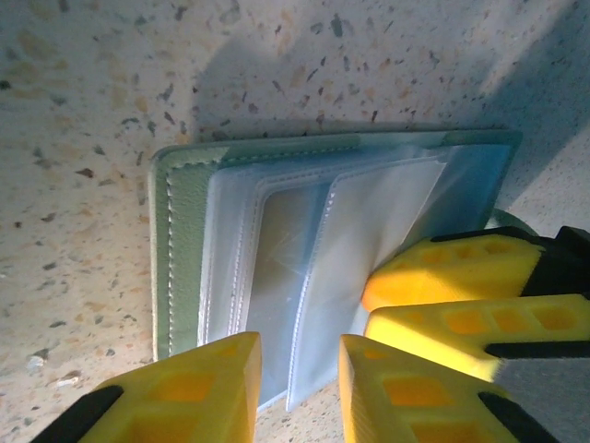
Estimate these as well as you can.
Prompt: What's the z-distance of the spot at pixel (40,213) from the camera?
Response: around 2.6 inches

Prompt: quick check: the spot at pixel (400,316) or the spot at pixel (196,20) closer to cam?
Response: the spot at pixel (196,20)

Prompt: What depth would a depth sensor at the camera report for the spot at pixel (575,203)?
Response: around 11.2 inches

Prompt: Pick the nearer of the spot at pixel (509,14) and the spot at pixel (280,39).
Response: the spot at pixel (280,39)

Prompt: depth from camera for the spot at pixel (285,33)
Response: around 3.0 inches

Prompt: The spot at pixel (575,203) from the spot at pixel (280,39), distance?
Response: around 12.2 inches

